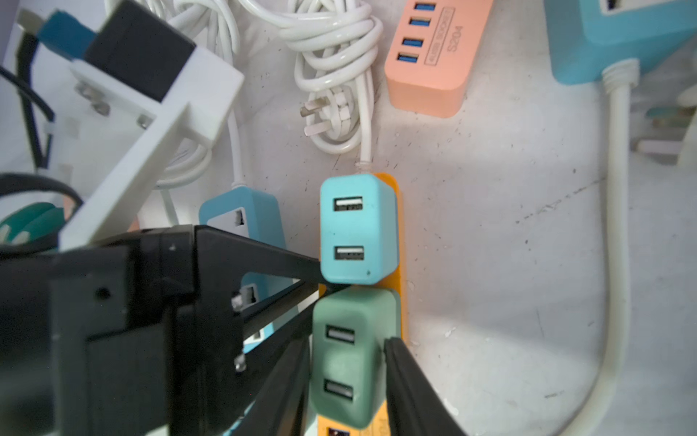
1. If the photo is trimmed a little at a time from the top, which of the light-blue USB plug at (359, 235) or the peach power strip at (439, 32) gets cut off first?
The peach power strip.
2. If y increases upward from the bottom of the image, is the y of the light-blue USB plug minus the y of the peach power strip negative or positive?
Negative.
